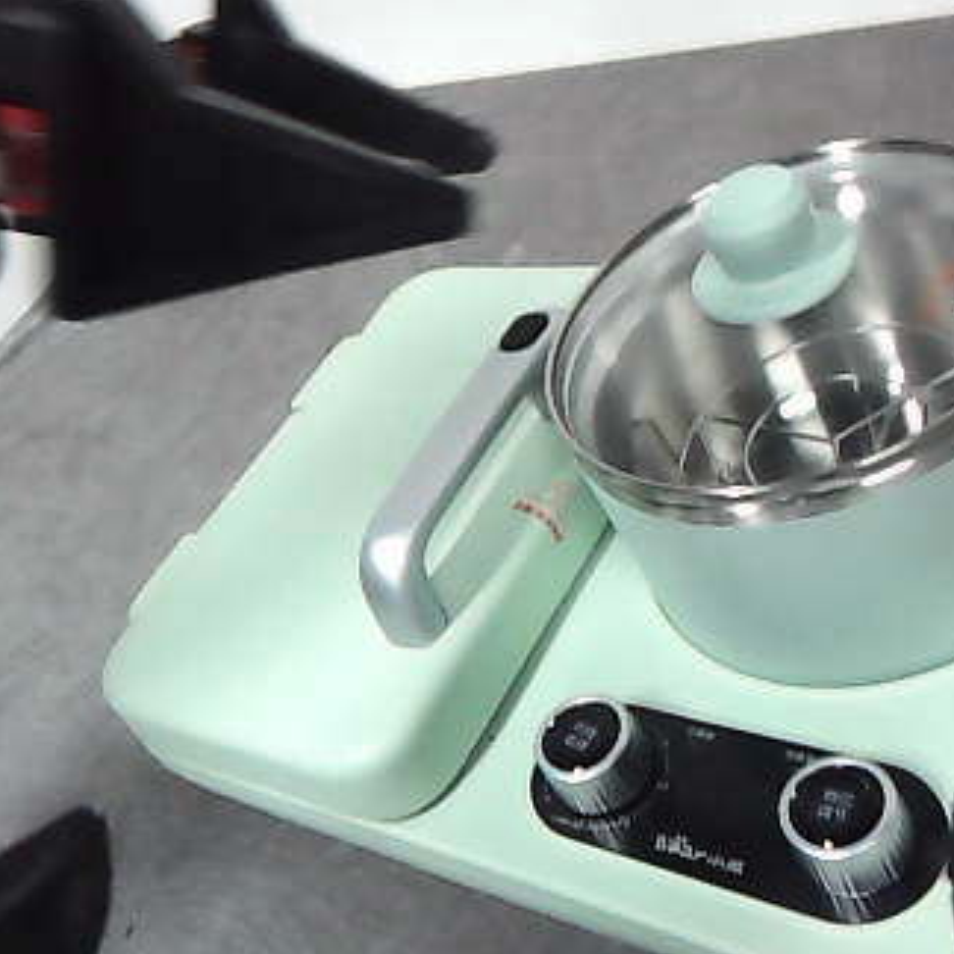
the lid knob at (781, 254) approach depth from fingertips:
0.269 m
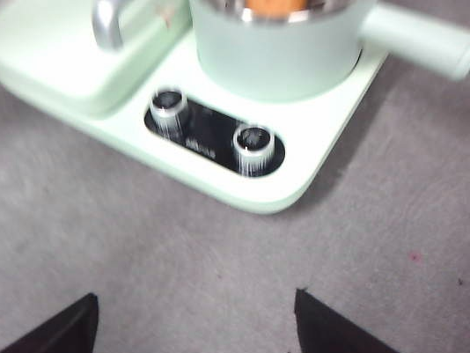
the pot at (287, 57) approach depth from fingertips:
0.228 m
